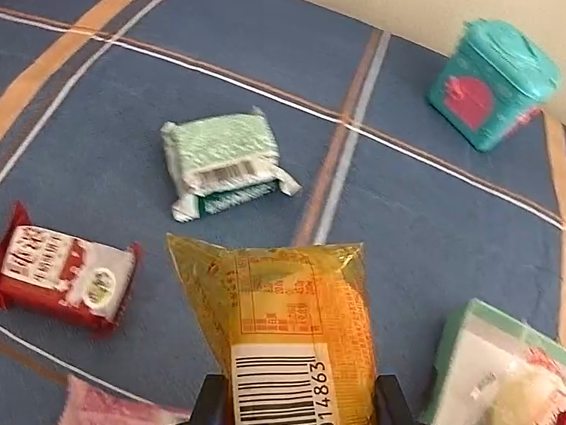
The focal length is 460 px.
Operator: If a printed copy of the photo were rotated by 180 degrees once, where would the teal tin at (496, 77) be, right or left?
Robot: Left
Operator: Splitting the image down the middle and listing items per half, on which half's list, right or left, does the teal tin at (496, 77) not appear?
Robot: Left
